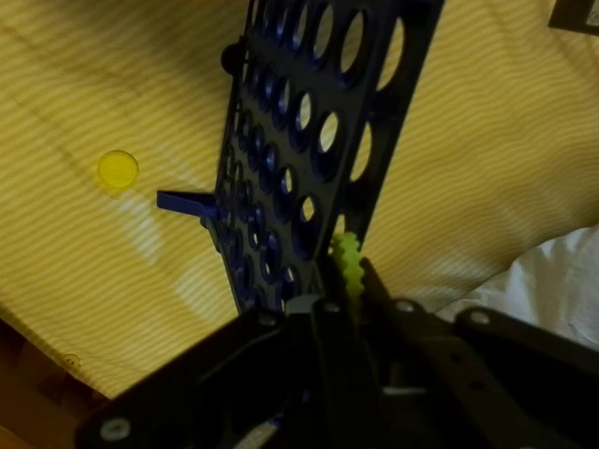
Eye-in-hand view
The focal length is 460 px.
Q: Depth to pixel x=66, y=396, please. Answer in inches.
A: 17.5
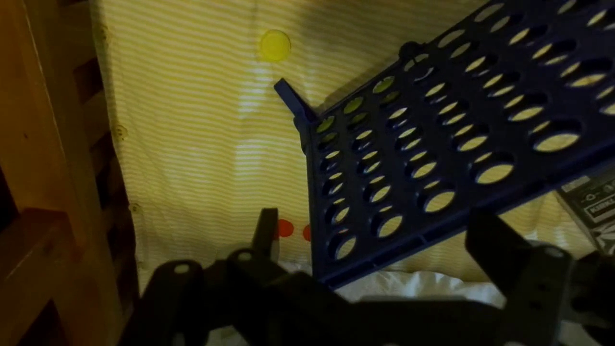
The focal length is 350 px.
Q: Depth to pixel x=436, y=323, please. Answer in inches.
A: 3.4
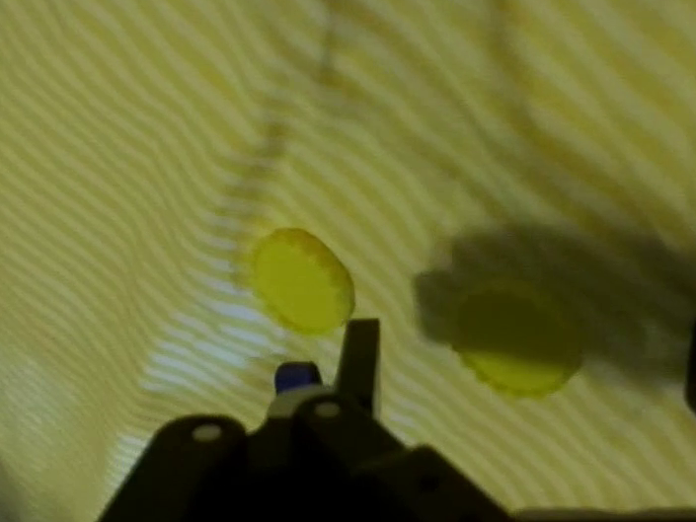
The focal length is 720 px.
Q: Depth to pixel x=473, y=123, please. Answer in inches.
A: 6.0
